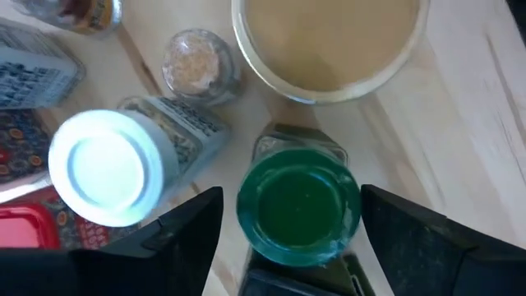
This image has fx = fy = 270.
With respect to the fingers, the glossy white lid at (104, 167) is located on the left.
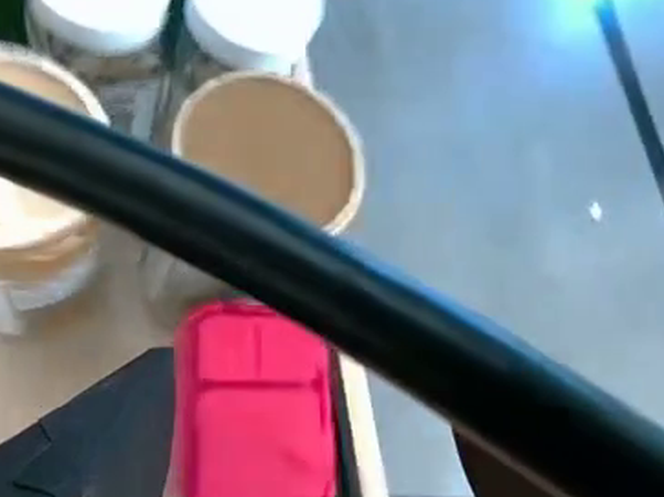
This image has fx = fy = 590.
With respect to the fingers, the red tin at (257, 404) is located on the left.
